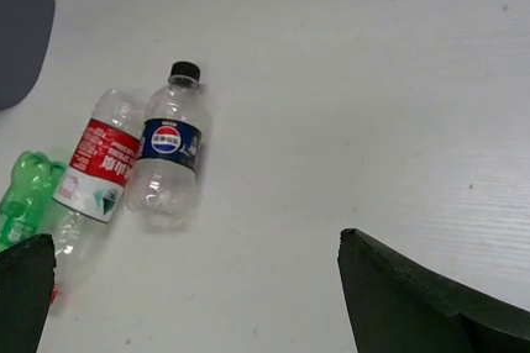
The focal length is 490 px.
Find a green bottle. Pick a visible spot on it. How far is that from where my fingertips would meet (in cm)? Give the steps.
Where the fingertips would meet: pixel (196, 241), depth ≈ 14.9 cm
Green bottle: pixel (36, 175), depth ≈ 51.8 cm
Forward = object depth − fingertip depth = 51.8 − 14.9 = 36.9 cm
Right of the fingertips ≈ -18.3 cm
Down from the fingertips ≈ -2.2 cm
Total distance = √(forward² + right² + down²) = √(36.9² + (-18.3)² + (-2.2)²) = 41.2 cm
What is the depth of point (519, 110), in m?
0.361
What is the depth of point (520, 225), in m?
0.337
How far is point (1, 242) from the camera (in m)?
0.511
